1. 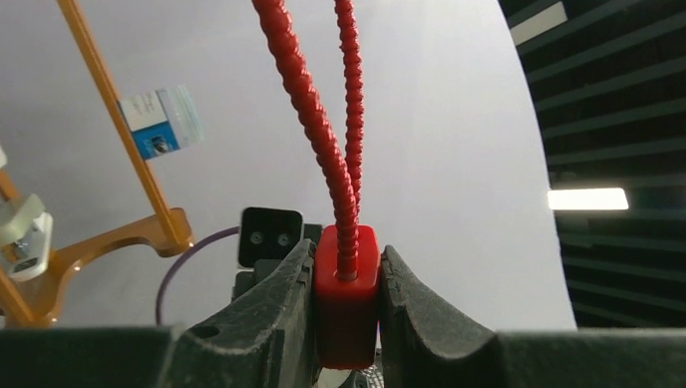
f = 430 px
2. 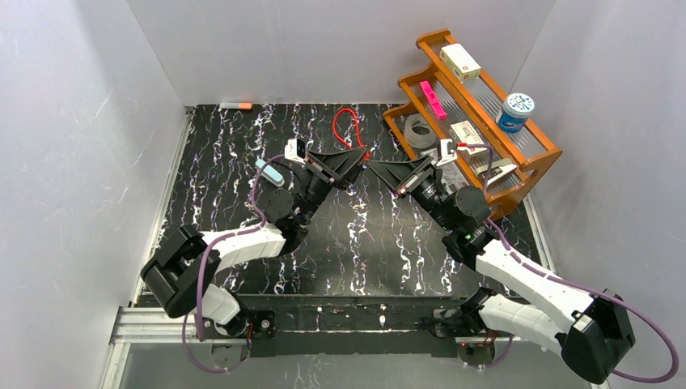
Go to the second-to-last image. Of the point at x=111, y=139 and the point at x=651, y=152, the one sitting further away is the point at x=651, y=152.
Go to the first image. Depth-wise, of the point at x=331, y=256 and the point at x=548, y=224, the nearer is the point at x=331, y=256.
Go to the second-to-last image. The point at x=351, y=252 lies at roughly 11.0 cm from the camera.
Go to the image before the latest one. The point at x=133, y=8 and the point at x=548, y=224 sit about 81.6 cm from each other.
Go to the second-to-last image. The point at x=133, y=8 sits 64.0 cm from the camera.
